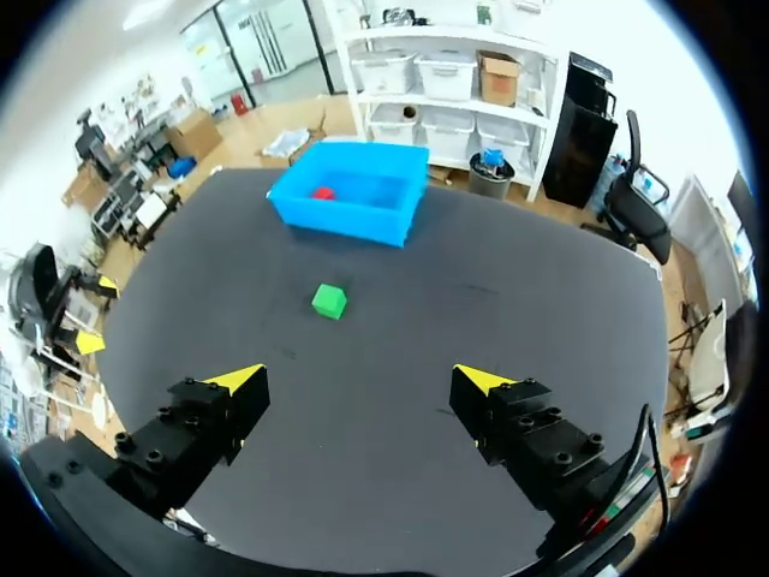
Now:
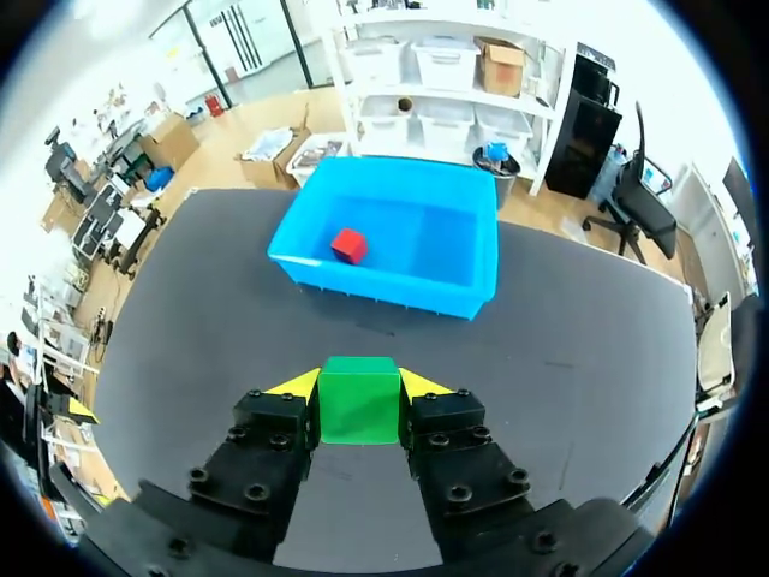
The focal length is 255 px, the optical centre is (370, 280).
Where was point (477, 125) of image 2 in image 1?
[476, 133]
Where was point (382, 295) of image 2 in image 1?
[341, 226]
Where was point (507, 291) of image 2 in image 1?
[438, 231]
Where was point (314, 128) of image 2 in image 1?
[329, 130]
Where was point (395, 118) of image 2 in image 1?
[402, 124]
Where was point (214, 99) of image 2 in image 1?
[239, 98]
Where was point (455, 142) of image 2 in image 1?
[456, 148]
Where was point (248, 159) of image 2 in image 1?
[267, 155]
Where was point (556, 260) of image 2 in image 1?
[490, 215]
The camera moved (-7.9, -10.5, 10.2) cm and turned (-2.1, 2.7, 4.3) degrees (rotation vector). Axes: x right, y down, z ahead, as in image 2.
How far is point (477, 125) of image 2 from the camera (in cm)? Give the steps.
In image 1: (476, 133)
Lens distortion: too large to triangulate
Estimated depth ~ 108.1 cm
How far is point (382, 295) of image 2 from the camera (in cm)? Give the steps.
In image 1: (341, 226)
Lens distortion: small
Corrected for the turn = (341, 226) rotated by (2.1, -2.7, -4.3) degrees = (324, 219)
Shift in y = 219 - 295 = -76 px
Pixels from centre = 219 - 280 = -61 px
Depth = (focal length * move down - pixels from centre * move ahead) / shift = (255 * (-10.5) - (-61) * 10.2) / (-76) = (-2677.5 - (-622.2)) / (-76) = -2055.3 / (-76) = 27.0 cm
